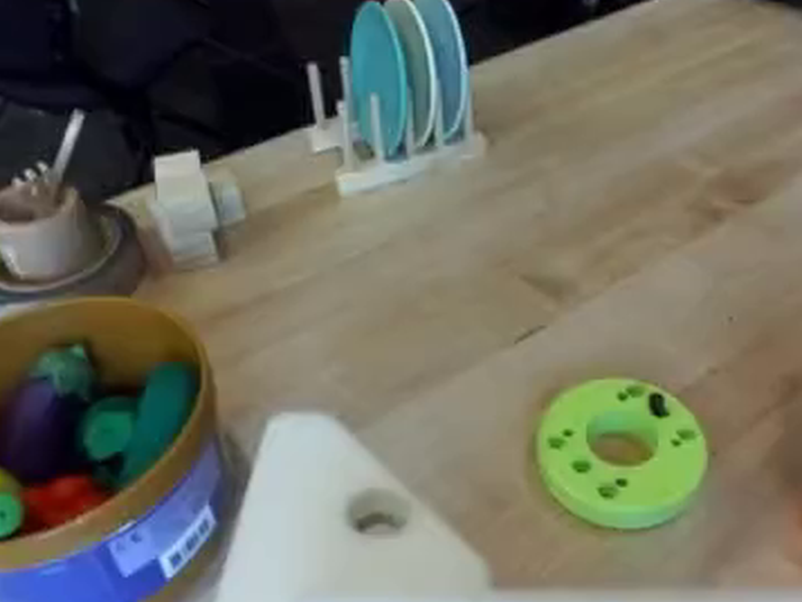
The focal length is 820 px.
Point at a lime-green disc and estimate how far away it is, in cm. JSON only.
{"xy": [627, 493], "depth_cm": 40.9}
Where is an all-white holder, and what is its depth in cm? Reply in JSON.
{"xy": [374, 171], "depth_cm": 63.8}
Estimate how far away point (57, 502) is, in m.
0.352
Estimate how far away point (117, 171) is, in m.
2.202
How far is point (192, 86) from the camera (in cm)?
221.7
